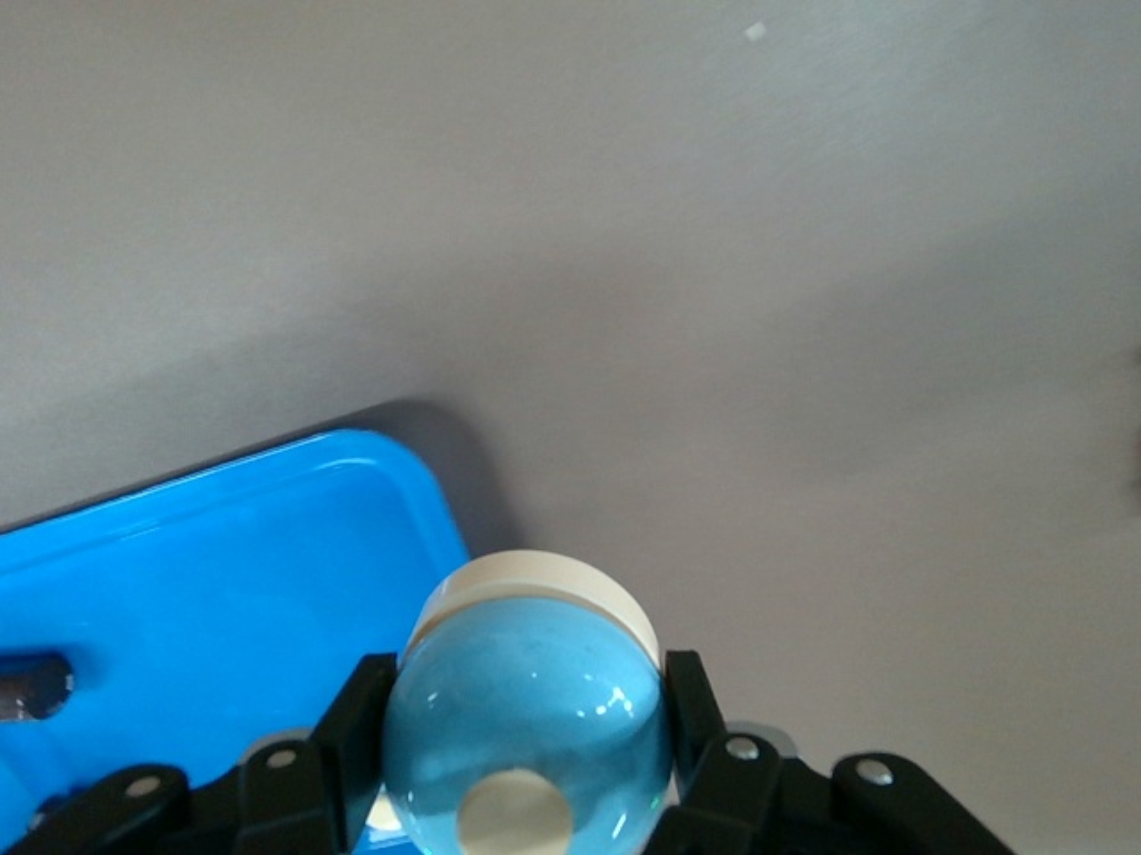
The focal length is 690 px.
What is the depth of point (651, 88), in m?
0.259
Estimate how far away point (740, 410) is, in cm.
29.6
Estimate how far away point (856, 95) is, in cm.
25.5
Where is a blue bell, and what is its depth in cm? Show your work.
Pixel: (526, 715)
Edges: (389, 702), (665, 702)
Span in the image = 665 - 389 = 276 px
Actual span ≈ 5.3 cm
Depth = focal length × actual span / span in the image = 690 × 5.3 / 276 = 13.2 cm
